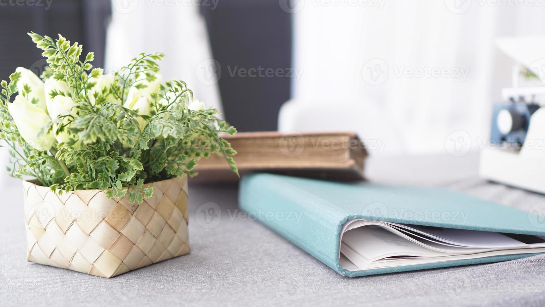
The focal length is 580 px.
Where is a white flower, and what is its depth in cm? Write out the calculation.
Pixel: (31, 123)
Edges: (15, 97), (48, 149)
Size in pixels = √((48 − 15)² + (149 − 97)²) = 62 px
Physical size ≈ 5.0 cm
Depth = focal length × physical size / size in pixels = 580 × 5.0 / 62 = 46.8 cm
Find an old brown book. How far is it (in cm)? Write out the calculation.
Pixel: (289, 156)
Edges: (199, 161), (365, 153)
Size in pixels = √((365 − 199)² + (161 − 153)²) = 166 px
Physical size ≈ 19.4 cm
Depth = focal length × physical size / size in pixels = 580 × 19.4 / 166 = 67.8 cm
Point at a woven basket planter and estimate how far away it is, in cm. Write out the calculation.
Pixel: (106, 228)
Edges: (28, 231), (186, 225)
Size in pixels = √((186 − 28)² + (231 − 225)²) = 158 px
Physical size ≈ 13.7 cm
Depth = focal length × physical size / size in pixels = 580 × 13.7 / 158 = 50.3 cm
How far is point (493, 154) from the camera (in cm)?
76.9
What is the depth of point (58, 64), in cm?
48.0
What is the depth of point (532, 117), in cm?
69.7
